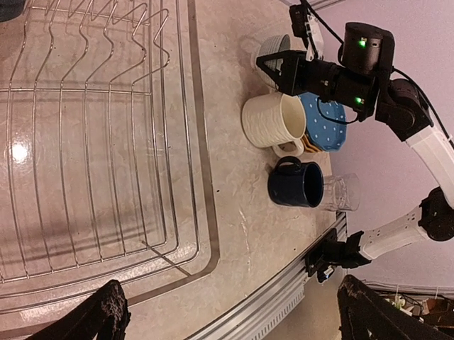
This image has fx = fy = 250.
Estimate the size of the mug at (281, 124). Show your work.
True size: about 12.2 cm
Edge pixels: (242, 124), (306, 124)
Size in pixels = 306 - 242 = 64 px
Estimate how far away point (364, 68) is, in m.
0.277
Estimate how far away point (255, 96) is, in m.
0.490
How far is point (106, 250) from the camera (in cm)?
27.2
